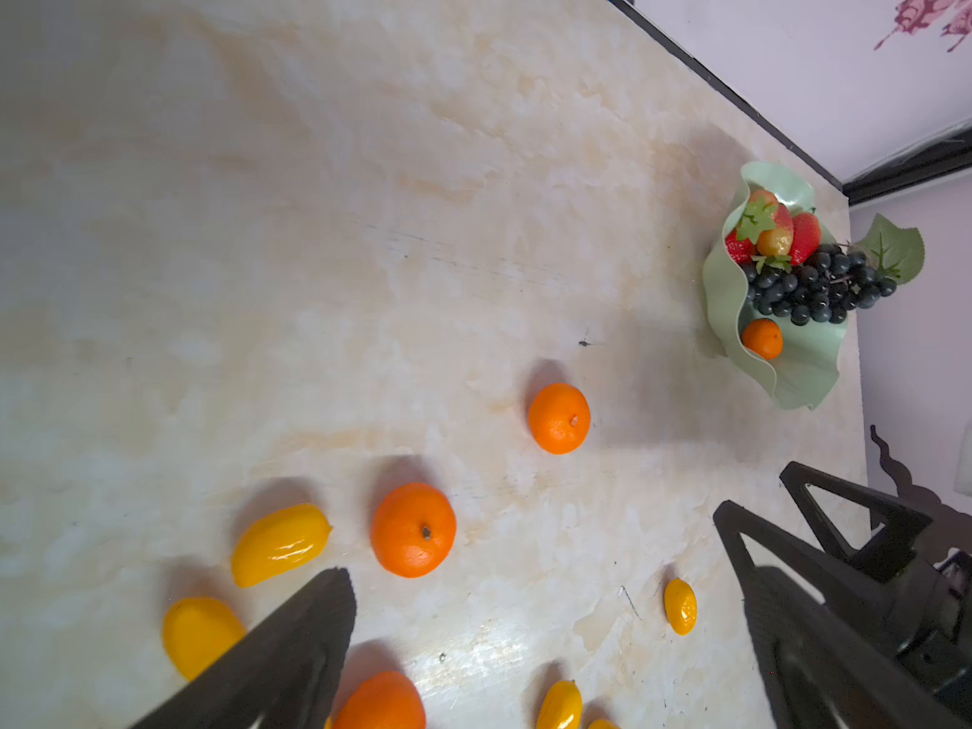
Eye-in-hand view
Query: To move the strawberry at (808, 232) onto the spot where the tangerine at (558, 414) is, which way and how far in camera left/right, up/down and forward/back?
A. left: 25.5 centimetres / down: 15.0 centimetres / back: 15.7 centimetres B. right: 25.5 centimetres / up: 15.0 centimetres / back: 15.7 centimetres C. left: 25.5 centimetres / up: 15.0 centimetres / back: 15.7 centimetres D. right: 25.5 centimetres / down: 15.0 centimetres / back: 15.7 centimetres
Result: A
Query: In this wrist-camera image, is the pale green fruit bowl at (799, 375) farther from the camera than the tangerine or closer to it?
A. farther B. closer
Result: A
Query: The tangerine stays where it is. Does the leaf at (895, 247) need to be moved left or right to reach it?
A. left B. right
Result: A
